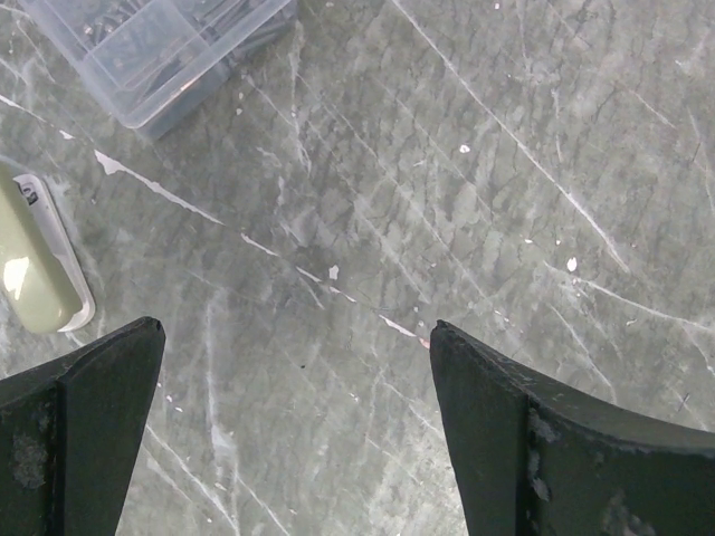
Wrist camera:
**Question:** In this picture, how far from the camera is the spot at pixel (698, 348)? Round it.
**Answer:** Roughly 29 centimetres from the viewpoint.

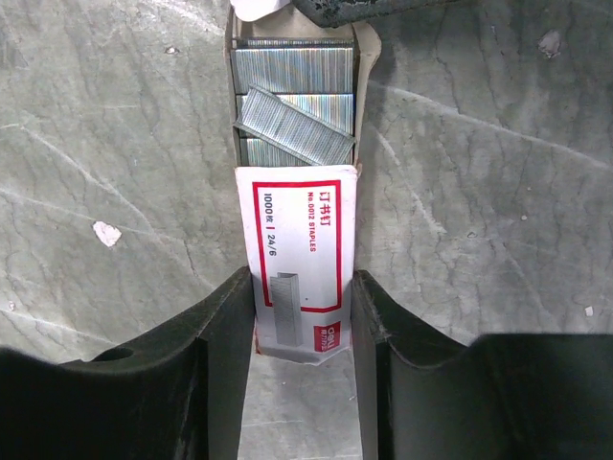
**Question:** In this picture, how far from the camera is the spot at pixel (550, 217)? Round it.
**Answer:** Roughly 14 centimetres from the viewpoint.

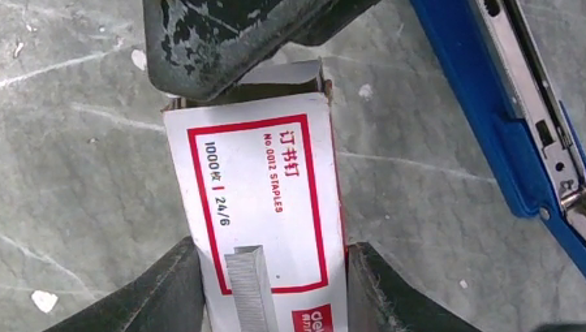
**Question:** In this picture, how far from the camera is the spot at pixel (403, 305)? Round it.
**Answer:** Roughly 9 centimetres from the viewpoint.

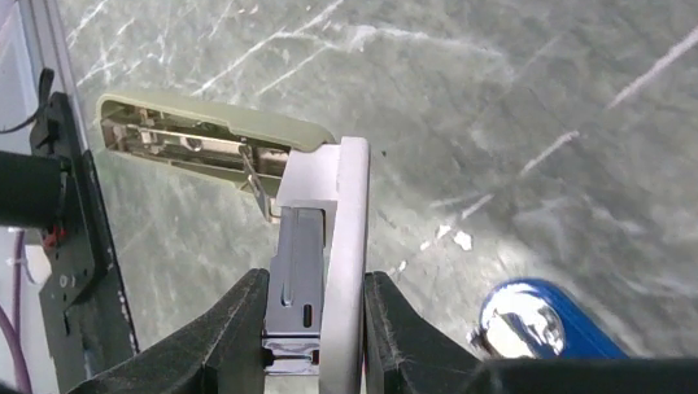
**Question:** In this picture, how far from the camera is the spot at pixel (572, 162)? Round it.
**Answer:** Roughly 21 centimetres from the viewpoint.

